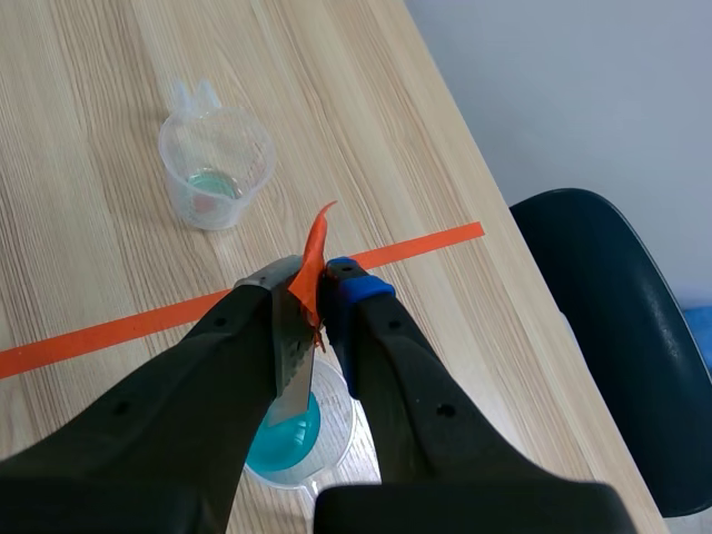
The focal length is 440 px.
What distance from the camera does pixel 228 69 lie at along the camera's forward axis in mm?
505

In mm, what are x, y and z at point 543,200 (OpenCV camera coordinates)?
(259, -92, 622)

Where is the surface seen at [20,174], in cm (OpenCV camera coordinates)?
(-30.1, -8.0, 37.8)

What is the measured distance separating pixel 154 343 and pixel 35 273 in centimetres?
11.2

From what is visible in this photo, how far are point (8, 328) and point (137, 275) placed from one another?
0.328 ft

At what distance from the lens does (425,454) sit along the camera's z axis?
59 millimetres

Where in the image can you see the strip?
(313,267)

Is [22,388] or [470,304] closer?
[22,388]

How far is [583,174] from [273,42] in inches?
35.71

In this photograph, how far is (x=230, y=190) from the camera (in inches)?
17.61

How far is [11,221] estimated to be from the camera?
36.2 centimetres

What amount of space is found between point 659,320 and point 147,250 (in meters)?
0.62

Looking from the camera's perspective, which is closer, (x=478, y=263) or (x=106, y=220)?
(x=106, y=220)

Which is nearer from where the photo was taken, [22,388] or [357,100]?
[22,388]

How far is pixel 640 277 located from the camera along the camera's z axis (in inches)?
22.81

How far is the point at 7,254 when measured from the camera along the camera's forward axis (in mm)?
353

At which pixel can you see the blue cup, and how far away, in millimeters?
(295,439), 373 millimeters

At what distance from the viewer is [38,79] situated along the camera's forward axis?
0.41 metres

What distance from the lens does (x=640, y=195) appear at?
112.9 centimetres
